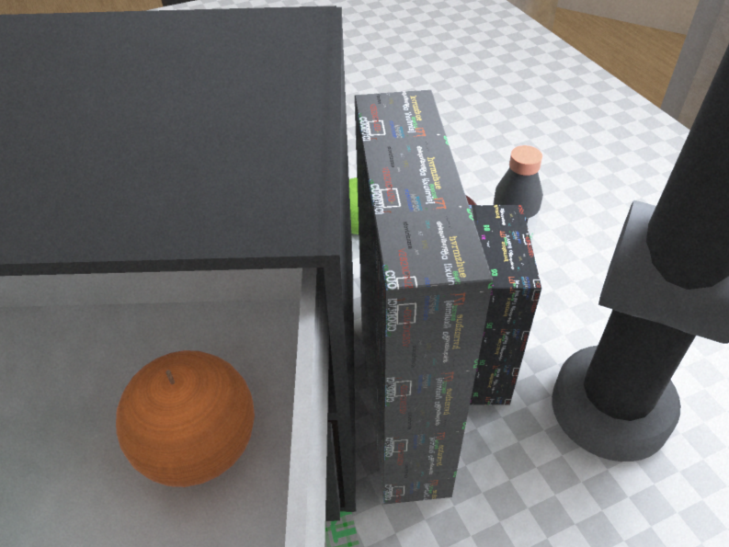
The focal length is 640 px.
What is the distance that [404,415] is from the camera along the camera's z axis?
0.438 meters

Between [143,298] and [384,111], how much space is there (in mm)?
225

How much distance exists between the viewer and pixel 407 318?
1.187ft

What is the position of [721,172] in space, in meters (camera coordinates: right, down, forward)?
(0.186, -0.053, 0.336)

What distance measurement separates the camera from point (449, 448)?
478 mm

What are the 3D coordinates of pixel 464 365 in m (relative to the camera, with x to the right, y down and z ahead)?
(0.063, 0.057, 0.401)

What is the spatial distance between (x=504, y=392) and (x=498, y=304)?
0.408ft

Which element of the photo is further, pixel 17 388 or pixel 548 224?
pixel 548 224

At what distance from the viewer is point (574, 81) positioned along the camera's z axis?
99.4 centimetres

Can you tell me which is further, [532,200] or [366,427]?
[532,200]

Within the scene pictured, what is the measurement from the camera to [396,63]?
1.040 meters

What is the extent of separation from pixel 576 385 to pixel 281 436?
295mm

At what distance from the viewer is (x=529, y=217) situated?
25.39 inches

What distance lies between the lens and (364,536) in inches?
20.53

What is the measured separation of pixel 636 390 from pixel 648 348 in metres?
0.054

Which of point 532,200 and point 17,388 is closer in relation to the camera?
point 17,388

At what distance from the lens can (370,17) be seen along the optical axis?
3.793 ft
